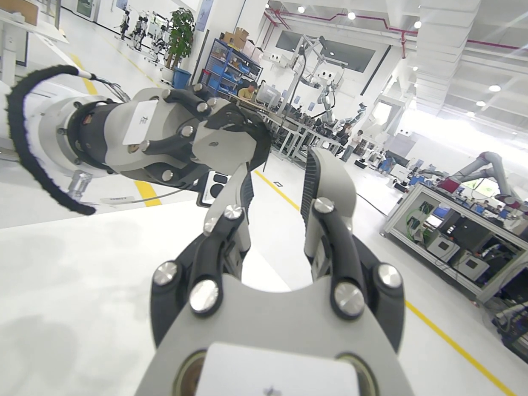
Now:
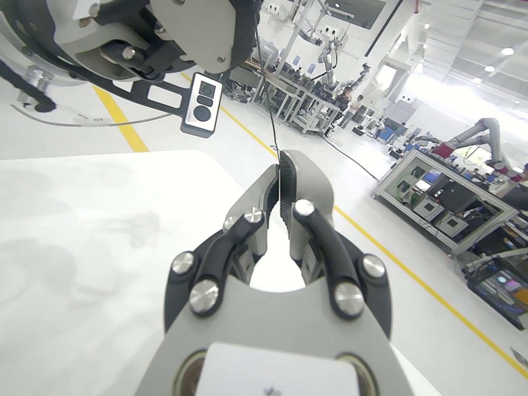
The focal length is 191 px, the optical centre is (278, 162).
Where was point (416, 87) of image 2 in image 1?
[413, 121]
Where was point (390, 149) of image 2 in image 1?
[395, 181]
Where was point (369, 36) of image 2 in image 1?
[363, 78]
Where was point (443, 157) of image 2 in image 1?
[449, 192]
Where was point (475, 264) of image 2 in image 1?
[506, 314]
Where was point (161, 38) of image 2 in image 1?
[195, 162]
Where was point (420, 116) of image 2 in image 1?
[420, 149]
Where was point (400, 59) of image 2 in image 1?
[393, 97]
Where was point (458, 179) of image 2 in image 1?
[469, 214]
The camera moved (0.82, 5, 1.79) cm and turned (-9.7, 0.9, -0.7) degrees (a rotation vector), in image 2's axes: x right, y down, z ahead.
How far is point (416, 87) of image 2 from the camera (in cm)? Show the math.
Match in image 1: (413, 121)
Lens distortion: small
Corrected for the turn = (413, 121) rotated by (9.7, -0.9, 0.7) degrees = (416, 88)
Parallax in y = 88 - 87 = 1 px, too small to triangulate
Depth ≈ 603.9 cm
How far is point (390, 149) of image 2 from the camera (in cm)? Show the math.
Match in image 1: (395, 181)
Lens distortion: small
Corrected for the turn = (395, 181) rotated by (9.7, -0.9, 0.7) degrees = (391, 150)
Parallax in x = 391 - 390 = 1 px, too small to triangulate
Depth ≈ 606.9 cm
